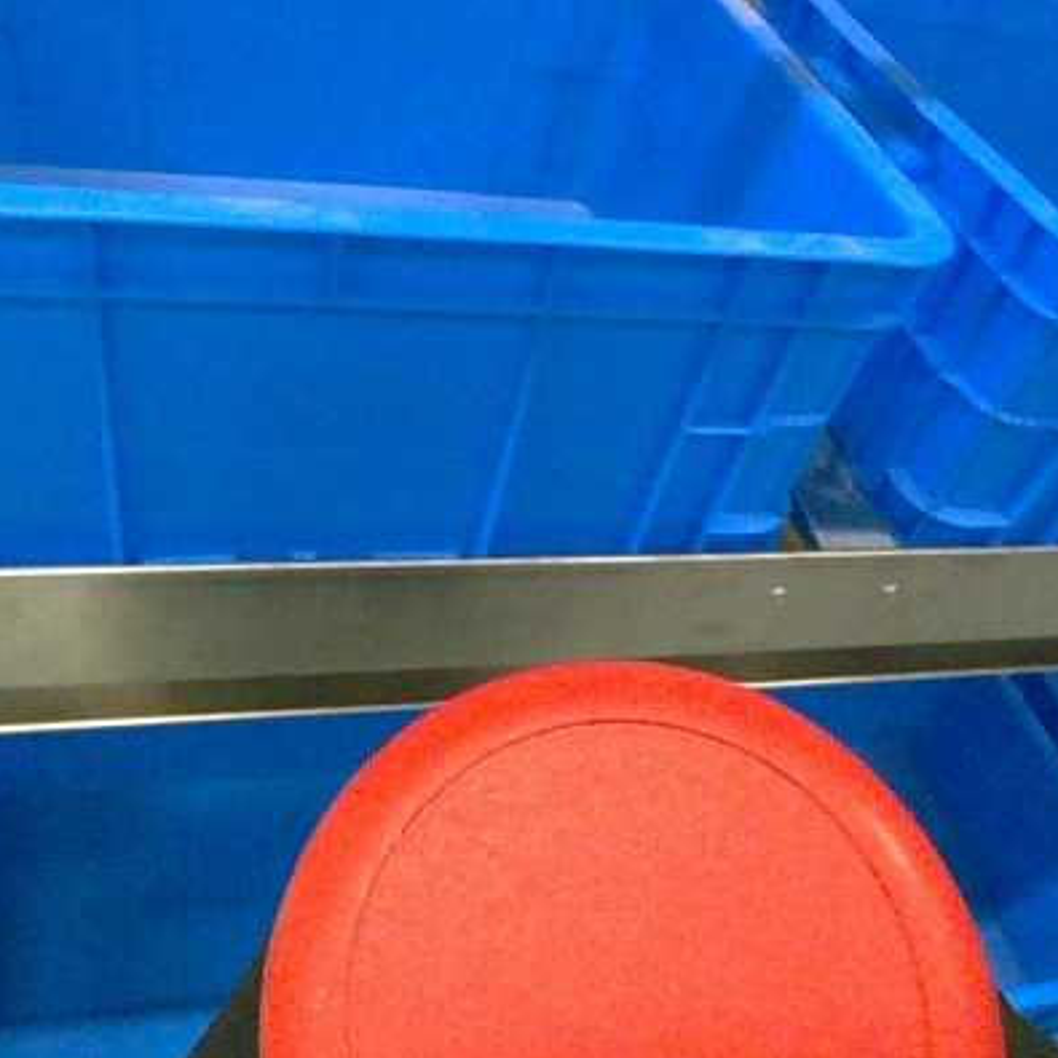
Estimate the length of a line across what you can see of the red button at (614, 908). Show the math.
Actual span ≈ 4.4 cm
Edges: (282, 908), (968, 908)
Apparent span = 968 − 282 = 686 px
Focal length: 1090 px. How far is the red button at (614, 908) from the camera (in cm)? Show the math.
Distance = focal length × actual span ÷ apparent span = 1090 × 4.4 ÷ 686 = 7.0 cm
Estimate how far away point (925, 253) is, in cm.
35.7
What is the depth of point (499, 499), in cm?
39.8
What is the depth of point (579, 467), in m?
0.399
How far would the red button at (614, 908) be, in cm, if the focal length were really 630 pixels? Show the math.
Distance = focal length × actual span ÷ apparent span = 630 × 4.4 ÷ 686 = 4.0 cm
